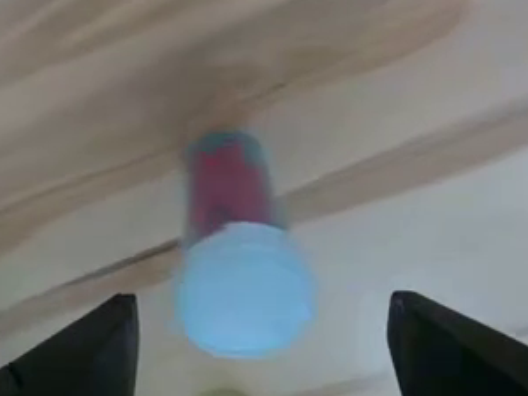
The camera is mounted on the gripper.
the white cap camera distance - 10.9 centimeters.
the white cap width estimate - 2.6 centimeters.
